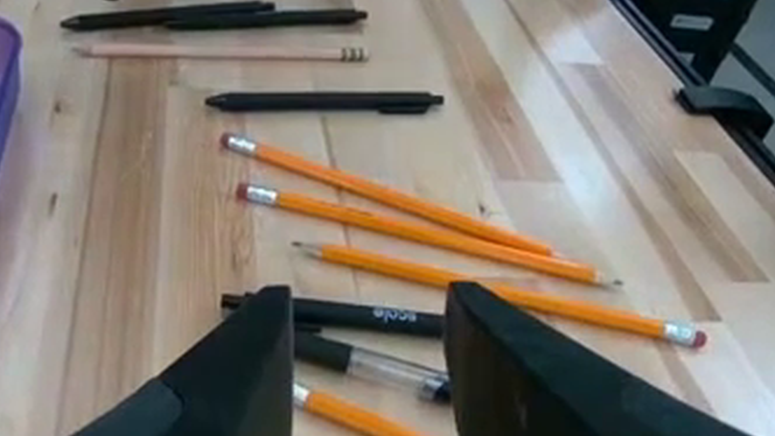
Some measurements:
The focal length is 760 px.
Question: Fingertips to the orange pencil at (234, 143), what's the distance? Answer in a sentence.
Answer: Measured at the fingertips, my distance to the orange pencil at (234, 143) is 0.296 meters.

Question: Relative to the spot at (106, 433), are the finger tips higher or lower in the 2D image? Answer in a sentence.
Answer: In the 2D image, the finger tips appear higher than the spot at (106, 433).

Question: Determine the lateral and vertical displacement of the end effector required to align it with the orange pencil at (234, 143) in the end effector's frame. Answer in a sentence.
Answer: The alignment correction needed for the orange pencil at (234, 143) in the end effector's frame is 0.050 meters left and 0.059 meters down.

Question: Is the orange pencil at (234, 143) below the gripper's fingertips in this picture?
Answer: No.

